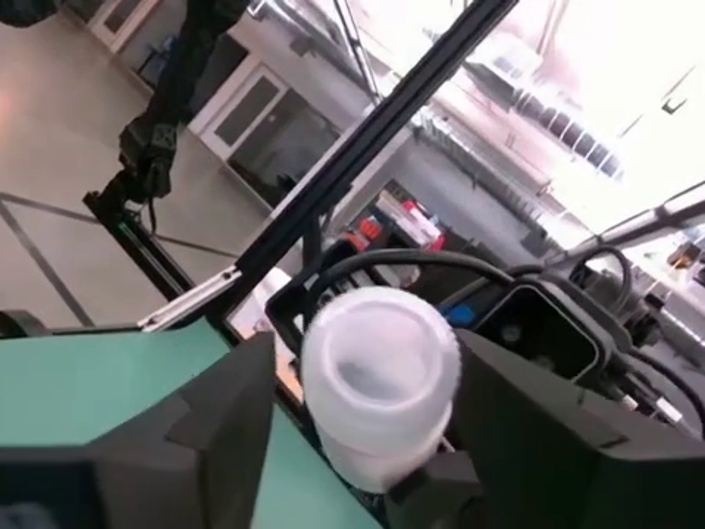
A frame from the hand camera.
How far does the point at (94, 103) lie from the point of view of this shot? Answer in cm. 453.0
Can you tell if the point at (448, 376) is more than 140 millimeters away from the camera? nope
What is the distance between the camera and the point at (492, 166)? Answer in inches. 173.3
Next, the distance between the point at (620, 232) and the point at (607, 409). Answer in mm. 3903
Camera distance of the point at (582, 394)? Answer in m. 0.075
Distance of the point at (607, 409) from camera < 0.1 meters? yep
